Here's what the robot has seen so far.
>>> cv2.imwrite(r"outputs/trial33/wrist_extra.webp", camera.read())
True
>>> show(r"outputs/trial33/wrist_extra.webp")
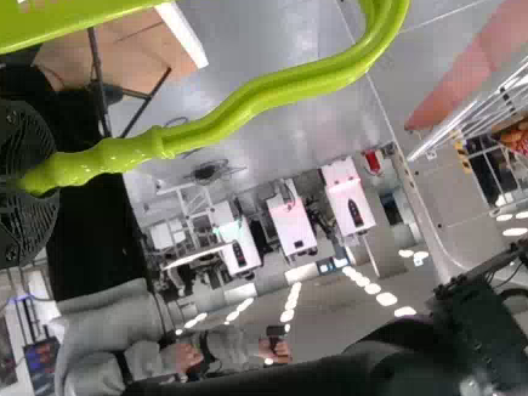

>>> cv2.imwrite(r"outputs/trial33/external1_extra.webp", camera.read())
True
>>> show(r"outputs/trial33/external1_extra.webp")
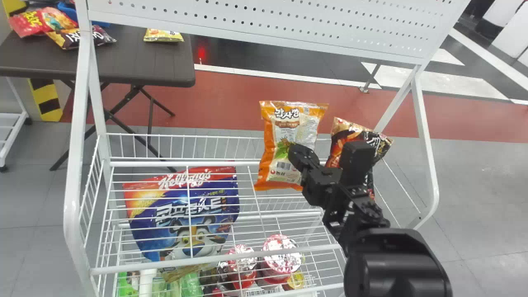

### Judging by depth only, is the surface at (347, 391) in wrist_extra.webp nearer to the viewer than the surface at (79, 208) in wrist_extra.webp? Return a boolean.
true

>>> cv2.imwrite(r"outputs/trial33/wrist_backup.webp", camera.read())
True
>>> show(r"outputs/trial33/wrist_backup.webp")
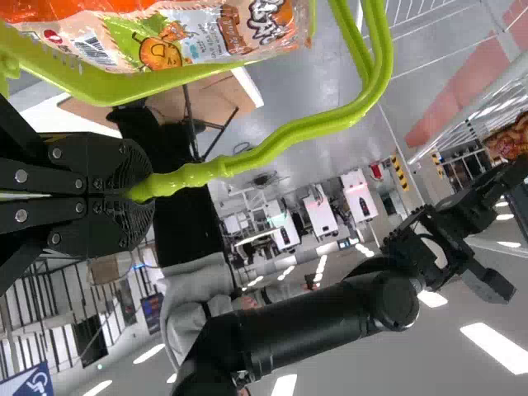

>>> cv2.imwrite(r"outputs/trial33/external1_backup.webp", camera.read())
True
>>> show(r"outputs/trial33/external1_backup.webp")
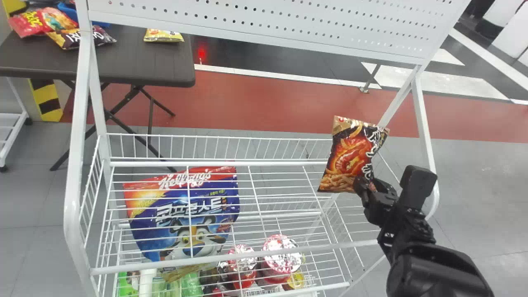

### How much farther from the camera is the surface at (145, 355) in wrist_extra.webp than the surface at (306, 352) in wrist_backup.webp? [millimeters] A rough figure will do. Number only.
1098

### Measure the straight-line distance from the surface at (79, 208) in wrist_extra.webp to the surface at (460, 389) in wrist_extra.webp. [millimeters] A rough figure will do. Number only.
1389

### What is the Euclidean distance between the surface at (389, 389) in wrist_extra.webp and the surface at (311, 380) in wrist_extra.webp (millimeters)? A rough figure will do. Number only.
60

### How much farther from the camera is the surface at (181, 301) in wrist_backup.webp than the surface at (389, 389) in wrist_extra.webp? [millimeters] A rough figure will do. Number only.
1097

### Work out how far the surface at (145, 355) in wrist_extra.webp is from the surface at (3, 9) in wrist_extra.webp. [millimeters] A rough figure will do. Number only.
1326

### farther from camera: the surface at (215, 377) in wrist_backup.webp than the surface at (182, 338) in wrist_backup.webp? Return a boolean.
false

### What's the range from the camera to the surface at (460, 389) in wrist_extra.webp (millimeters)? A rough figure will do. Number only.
367

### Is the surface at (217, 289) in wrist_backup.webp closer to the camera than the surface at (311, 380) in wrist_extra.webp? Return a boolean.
false

